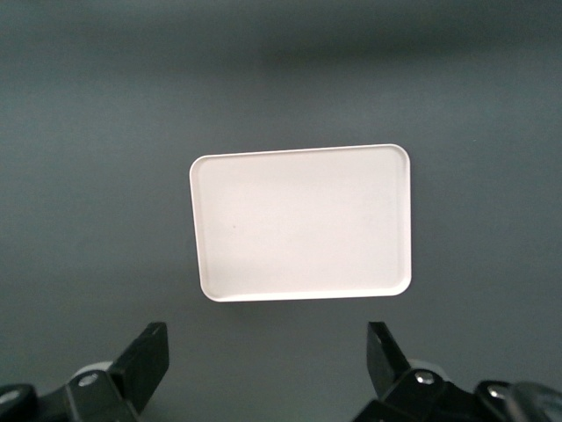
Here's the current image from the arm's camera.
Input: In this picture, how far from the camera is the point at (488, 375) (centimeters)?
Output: Somewhere near 62.9 cm.
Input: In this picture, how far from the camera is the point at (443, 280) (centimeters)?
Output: Somewhere near 60.8 cm.
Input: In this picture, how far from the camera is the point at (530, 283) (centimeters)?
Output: Somewhere near 60.0 cm.
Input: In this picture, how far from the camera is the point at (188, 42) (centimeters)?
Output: Somewhere near 57.0 cm.
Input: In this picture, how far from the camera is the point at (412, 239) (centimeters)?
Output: Somewhere near 59.9 cm.
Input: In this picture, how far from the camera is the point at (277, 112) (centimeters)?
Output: Somewhere near 57.9 cm.
